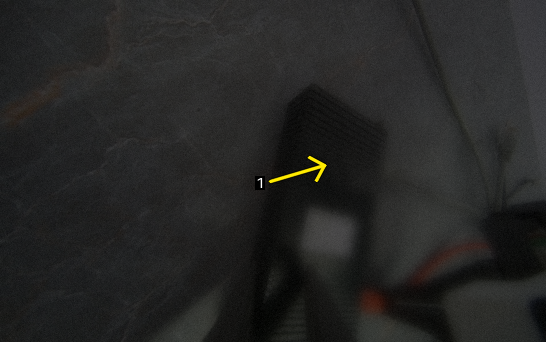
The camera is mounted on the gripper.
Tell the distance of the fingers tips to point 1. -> around 6.0cm
